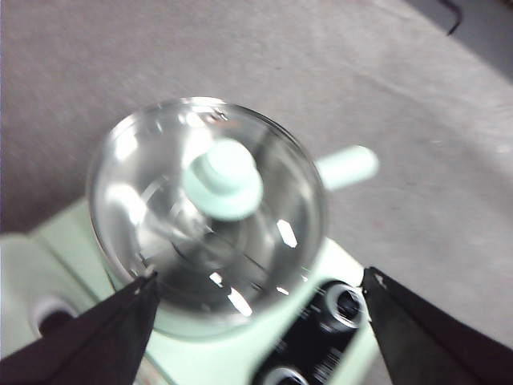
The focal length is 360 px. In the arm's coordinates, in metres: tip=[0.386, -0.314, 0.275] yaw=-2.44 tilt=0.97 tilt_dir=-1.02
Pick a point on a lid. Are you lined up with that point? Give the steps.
Lid: at (205, 194)
Spot straight below the gripper: (211, 367)
Offset right in the image ≈ -0.020 m
Offset up in the image ≈ 0.076 m
Image right, in the arm's axes = (cos(yaw), sin(yaw)) = (cos(-2.44), sin(-2.44)) = (-0.764, -0.645)
Image up, in the arm's axes = (-sin(yaw), cos(yaw)) = (0.645, -0.764)
Move = offset right × image right + offset up × image up = -0.020 × (-0.764, -0.645) + 0.076 × (0.645, -0.764) = (0.064, -0.045) m
New position = tip + move = (0.386, -0.314) + (0.064, -0.045) = (0.450, -0.359) m
Distance to move = √(0.064² + (-0.045)²) = 0.078 m
Lined up (within 0.02 m)? 0.078 ≥ 0.02, so no
